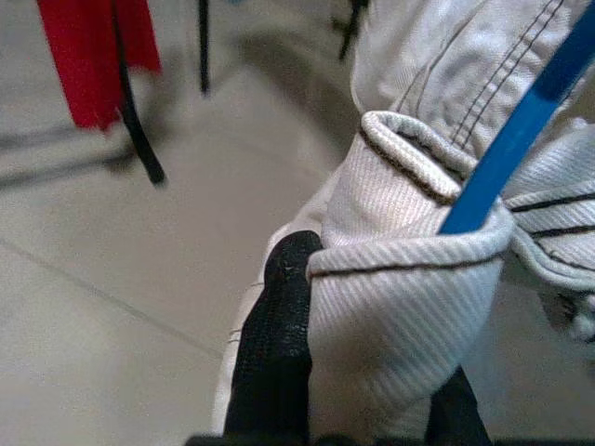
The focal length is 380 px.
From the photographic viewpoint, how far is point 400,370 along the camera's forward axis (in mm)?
67

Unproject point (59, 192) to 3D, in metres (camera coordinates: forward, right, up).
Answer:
(0.880, -0.567, 0.074)

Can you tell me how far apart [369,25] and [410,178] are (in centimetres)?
52.0

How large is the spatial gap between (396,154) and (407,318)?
0.028 meters

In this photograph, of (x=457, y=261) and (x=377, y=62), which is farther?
(x=377, y=62)

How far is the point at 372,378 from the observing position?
0.068m

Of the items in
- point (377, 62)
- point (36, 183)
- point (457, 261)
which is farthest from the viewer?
point (36, 183)

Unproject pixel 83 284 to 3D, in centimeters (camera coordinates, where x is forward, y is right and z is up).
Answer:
(77.6, -44.9, -12.5)

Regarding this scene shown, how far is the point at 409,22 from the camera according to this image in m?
0.415

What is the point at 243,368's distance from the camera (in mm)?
66

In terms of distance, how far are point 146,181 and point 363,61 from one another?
0.643 meters

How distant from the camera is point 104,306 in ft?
2.490

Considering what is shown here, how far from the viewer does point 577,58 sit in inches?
2.39

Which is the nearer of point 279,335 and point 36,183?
point 279,335

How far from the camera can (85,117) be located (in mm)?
799

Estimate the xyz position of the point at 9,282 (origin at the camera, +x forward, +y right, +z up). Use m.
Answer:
(0.754, -0.585, -0.118)

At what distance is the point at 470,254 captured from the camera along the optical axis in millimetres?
61

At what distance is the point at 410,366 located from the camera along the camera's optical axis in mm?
67

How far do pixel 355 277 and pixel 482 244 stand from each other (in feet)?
0.071

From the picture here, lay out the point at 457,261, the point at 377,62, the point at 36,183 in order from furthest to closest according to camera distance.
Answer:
the point at 36,183
the point at 377,62
the point at 457,261
